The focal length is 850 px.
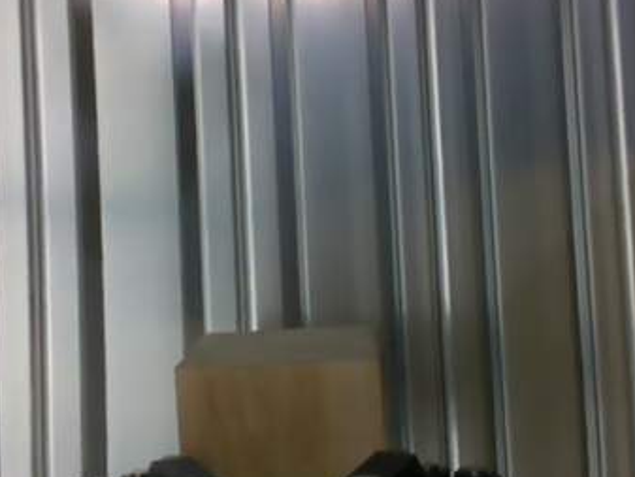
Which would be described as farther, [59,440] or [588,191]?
[588,191]

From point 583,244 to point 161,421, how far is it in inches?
7.33

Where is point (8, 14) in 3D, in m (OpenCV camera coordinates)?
(-0.122, -0.089, 0.334)

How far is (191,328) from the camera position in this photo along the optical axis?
0.337 m

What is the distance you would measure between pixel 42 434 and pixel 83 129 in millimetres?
120

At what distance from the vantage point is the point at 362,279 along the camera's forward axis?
13.61 inches

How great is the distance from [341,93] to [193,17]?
68 millimetres

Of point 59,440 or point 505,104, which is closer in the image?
point 59,440

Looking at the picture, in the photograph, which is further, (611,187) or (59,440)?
(611,187)

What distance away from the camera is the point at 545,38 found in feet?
1.182

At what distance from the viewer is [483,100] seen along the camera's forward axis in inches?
14.01

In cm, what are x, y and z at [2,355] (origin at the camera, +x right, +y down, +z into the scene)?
(-12.2, 4.5, 32.8)

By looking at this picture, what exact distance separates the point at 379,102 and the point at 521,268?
0.295ft

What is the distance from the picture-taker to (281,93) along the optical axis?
1.135ft

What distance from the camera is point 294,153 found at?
0.345m

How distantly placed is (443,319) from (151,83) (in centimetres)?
15.2

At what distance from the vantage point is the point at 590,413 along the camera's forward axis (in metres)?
0.352

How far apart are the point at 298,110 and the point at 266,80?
0.059ft

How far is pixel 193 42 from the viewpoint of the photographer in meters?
0.342

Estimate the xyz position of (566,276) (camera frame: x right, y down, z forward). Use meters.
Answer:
(0.103, 0.016, 0.355)

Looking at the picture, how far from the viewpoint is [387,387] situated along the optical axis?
1.127ft
